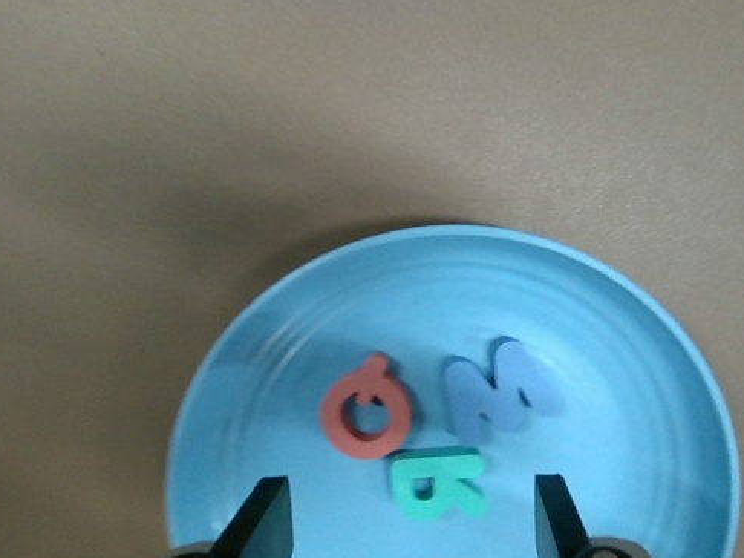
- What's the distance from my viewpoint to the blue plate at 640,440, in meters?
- 0.217 m.
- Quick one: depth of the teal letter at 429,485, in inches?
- 8.5 in.
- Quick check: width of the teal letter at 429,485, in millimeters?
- 27 mm.
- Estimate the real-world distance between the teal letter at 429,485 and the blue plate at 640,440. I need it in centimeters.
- 7.9 cm.
